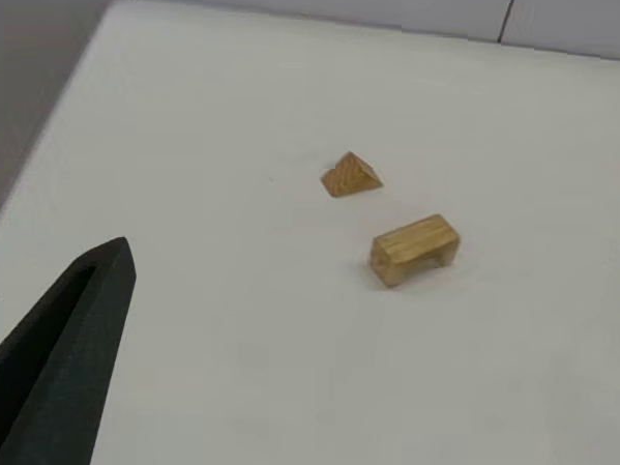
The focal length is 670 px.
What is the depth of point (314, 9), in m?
0.701
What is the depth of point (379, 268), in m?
0.491
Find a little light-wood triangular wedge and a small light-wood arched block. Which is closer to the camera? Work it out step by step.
Little light-wood triangular wedge: at (352, 175), depth ≈ 54.3 cm
Small light-wood arched block: at (415, 249), depth ≈ 48.2 cm
Depths: 48.2 < 54.3
Closer: small light-wood arched block
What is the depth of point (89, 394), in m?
0.095
